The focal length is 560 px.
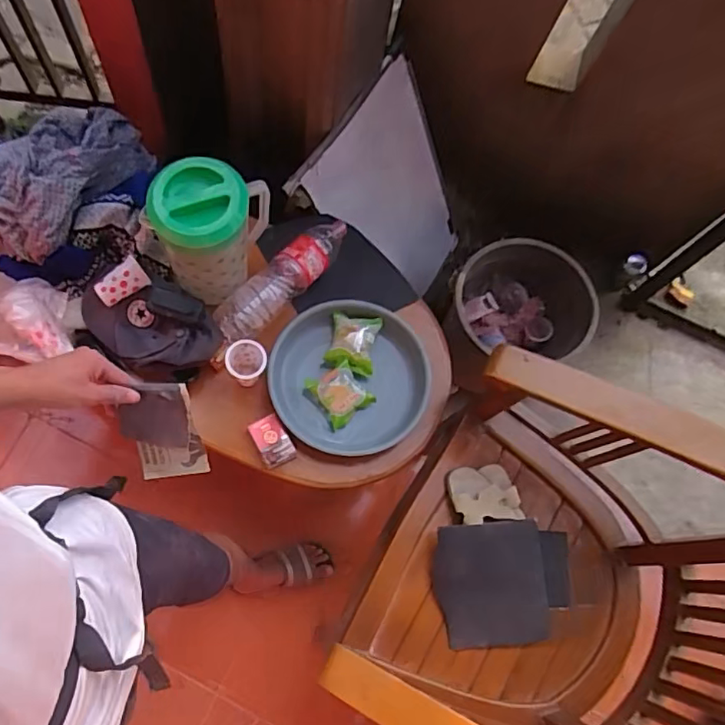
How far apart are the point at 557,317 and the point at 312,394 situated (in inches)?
38.79

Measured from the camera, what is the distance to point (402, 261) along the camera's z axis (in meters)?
1.453

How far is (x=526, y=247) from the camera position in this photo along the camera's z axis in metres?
1.541

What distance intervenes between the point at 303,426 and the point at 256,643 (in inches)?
25.47

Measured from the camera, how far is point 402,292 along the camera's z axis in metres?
1.175

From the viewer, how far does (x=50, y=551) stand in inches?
15.32

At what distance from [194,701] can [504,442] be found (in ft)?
3.226

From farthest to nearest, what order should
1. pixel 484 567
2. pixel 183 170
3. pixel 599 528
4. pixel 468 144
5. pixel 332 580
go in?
pixel 468 144, pixel 332 580, pixel 599 528, pixel 484 567, pixel 183 170

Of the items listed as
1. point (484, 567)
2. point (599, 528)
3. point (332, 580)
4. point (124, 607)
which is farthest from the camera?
point (332, 580)

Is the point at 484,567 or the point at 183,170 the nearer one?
the point at 183,170

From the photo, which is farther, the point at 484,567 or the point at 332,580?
the point at 332,580

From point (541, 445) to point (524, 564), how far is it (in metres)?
0.238

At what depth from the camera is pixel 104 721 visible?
46.4 cm

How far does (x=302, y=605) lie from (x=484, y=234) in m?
1.361

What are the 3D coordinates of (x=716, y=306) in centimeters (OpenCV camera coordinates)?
(108.2, -15.2, 201.7)

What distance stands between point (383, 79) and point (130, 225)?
607 millimetres

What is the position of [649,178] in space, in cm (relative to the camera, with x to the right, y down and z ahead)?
(73.7, -46.8, 173.4)

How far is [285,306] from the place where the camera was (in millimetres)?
1093

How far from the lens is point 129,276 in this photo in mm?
1001

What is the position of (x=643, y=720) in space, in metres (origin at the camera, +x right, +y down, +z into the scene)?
(0.438, 0.570, 0.899)

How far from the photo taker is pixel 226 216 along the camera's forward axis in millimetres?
921

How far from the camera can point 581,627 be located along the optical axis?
110.5 cm
